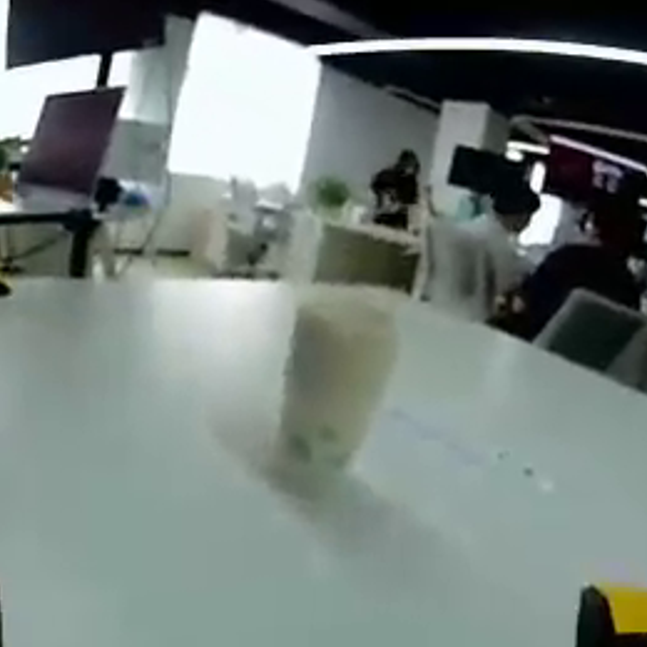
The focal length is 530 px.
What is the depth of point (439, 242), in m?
2.503
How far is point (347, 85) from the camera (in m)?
5.990
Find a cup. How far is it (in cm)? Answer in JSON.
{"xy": [342, 337], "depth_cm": 33.6}
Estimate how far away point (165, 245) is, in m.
5.356
